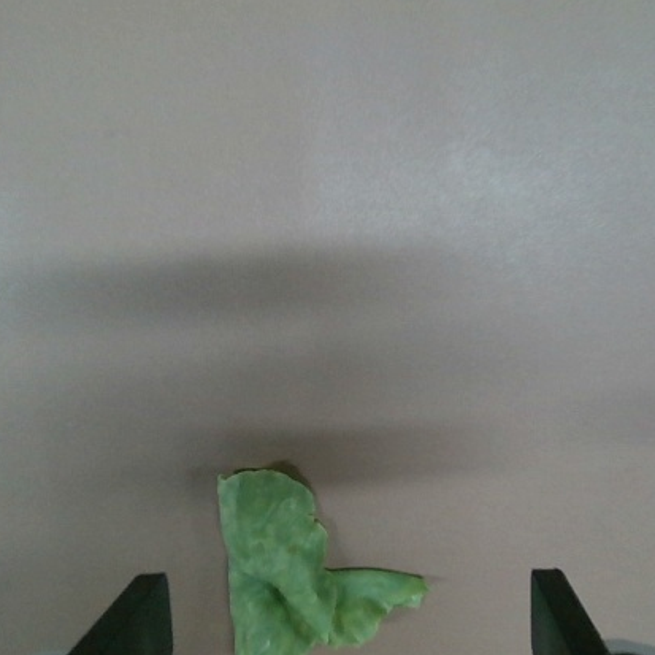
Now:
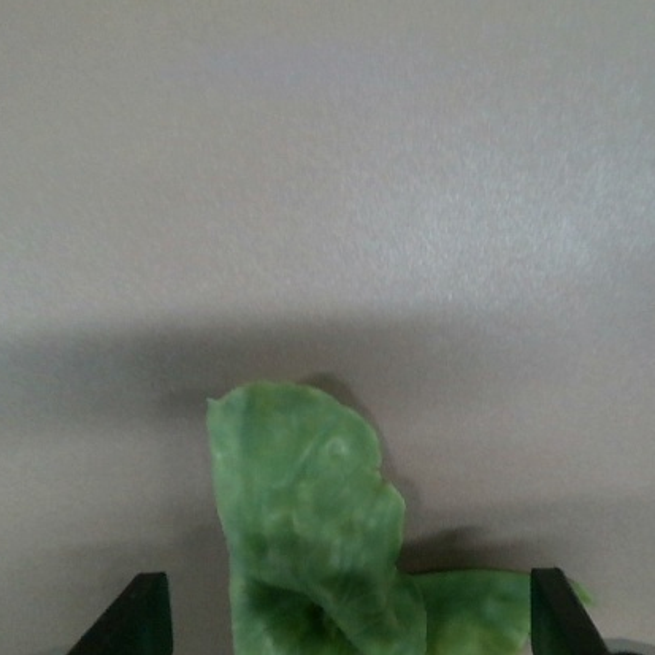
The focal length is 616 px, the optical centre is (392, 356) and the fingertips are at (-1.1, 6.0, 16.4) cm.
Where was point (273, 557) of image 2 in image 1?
[252, 562]
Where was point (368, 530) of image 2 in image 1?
[305, 549]
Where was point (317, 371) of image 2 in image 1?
[280, 458]
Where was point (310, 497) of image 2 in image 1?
[273, 532]
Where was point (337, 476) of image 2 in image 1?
[288, 520]
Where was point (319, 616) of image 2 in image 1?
[277, 593]
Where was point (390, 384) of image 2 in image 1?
[325, 466]
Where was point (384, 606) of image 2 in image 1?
[313, 589]
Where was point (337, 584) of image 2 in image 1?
[287, 577]
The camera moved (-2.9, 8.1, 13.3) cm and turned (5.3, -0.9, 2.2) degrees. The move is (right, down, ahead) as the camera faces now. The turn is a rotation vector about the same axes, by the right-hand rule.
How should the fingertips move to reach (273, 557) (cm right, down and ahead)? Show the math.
In image 1: (252, 562)
Lens distortion: small
With the camera's turn undone = (252, 562) rotated by (-5.3, 0.9, -2.2) degrees = (267, 632)
Parallax in y = 632 - 557 = 75 px
Pixels from centre = 632 - 356 = 276 px
Depth = (focal length * move down - pixels from centre * move ahead) / parallax = (616 * 8.1 - 276 * 13.3) / 75 = (4989.6 - 3670.8) / 75 = 1318.8 / 75 = 17.6 cm
Right of the camera = (x - centre x) * depth / focal length = (273 - 392) * 17.6 / 616 = -3.4 cm
Down from the camera = (y - centre y) * depth / focal length = (557 - 356) * 17.6 / 616 = 5.7 cm
Offset = (right, down, depth) - fingertips = (-3.4, 5.7, 17.6) - (-1.1, 6.0, 16.4) = (-2.3, -0.3, 1.2) cm
Between the fingers? maybe
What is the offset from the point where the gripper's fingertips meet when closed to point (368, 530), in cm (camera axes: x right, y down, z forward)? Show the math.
In image 1: (305, 549)
Lens distortion: small
With the camera's turn undone = (305, 549) rotated by (-5.3, 0.9, -2.2) degrees = (321, 616)
Parallax in y = 616 - 530 = 86 px
Pixels from centre = 616 - 356 = 260 px
Depth = (focal length * move down - pixels from centre * move ahead) / parallax = (616 * 8.1 - 260 * 13.3) / 86 = (4989.6 - 3458) / 86 = 1531.6 / 86 = 17.8 cm
Right of the camera = (x - centre x) * depth / focal length = (368 - 392) * 17.8 / 616 = -0.7 cm
Down from the camera = (y - centre y) * depth / focal length = (530 - 356) * 17.8 / 616 = 5.0 cm
Offset = (right, down, depth) - fingertips = (-0.7, 5.0, 17.8) - (-1.1, 6.0, 16.4) = (0.4, -1.0, 1.4) cm
Between the fingers? no
